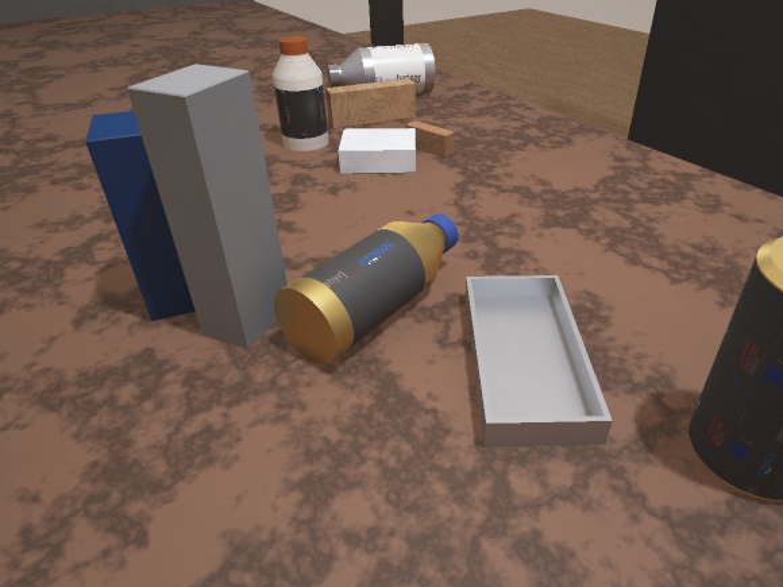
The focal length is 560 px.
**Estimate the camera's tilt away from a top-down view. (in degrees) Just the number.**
54

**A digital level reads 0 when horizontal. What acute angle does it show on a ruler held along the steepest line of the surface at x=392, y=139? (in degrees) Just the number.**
0

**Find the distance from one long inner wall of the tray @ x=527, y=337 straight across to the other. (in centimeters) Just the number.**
6.1

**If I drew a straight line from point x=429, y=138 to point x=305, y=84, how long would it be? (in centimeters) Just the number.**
14.8

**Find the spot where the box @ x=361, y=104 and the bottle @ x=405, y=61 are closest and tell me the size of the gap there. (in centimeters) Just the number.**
5.2

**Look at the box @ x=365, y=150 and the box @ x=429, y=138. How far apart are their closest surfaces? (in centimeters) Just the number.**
0.5

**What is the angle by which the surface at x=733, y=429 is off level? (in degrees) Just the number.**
90

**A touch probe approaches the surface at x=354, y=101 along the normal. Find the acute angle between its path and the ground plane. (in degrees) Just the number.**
0

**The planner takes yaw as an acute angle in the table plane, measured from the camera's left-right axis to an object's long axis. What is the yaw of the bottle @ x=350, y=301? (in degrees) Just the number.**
51

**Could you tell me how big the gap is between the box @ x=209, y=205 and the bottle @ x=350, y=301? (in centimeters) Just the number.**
1.7

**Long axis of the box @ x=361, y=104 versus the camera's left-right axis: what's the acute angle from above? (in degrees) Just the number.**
20

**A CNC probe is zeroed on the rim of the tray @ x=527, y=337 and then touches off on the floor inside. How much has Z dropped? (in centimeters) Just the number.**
1.6

